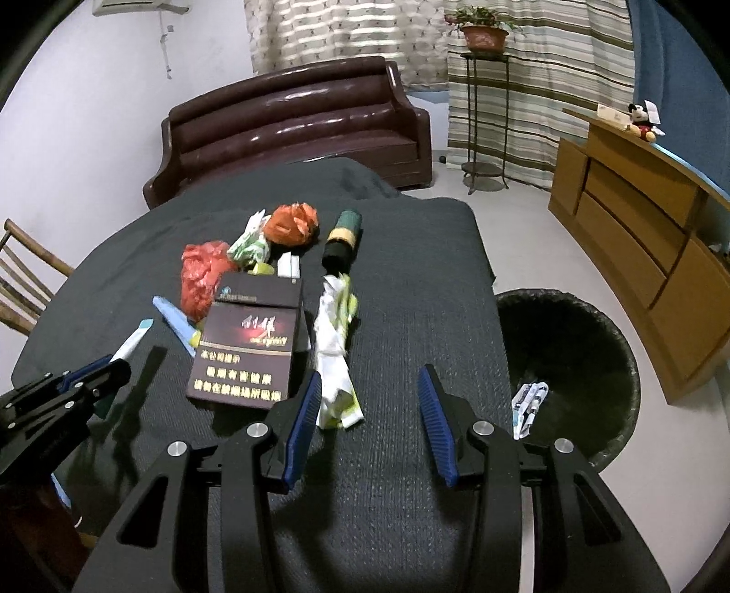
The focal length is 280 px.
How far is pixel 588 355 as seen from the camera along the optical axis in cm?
27.6

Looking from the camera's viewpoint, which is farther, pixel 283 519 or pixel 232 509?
pixel 283 519

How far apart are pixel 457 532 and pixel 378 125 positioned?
210.2 centimetres

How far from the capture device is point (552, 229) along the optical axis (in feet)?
4.08

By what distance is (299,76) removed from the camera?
1454mm

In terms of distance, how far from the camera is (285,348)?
0.14 meters

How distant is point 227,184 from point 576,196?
1.48m

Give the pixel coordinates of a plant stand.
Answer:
[485, 169]

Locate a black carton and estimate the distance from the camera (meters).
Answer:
(248, 346), 0.134 meters

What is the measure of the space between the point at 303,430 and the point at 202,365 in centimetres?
7.7

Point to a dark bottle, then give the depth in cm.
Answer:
[342,237], 21.2 cm

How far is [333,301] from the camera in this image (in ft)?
0.53

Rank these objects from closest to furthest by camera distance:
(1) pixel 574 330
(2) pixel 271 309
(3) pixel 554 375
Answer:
(2) pixel 271 309, (1) pixel 574 330, (3) pixel 554 375

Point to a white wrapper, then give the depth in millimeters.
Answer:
(526, 402), 317 millimeters

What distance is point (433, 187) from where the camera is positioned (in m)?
1.67

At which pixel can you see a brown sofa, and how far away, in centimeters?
(292, 132), 161.2 centimeters

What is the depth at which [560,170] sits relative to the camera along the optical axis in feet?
3.71

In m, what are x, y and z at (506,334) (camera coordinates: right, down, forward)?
(0.180, 0.036, 0.337)

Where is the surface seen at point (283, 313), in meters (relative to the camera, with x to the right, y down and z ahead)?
(-0.048, 0.003, 0.151)

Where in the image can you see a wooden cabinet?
[647,237]

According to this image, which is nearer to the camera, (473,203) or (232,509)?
(232,509)

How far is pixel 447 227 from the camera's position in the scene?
241 mm

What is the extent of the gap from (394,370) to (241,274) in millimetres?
109
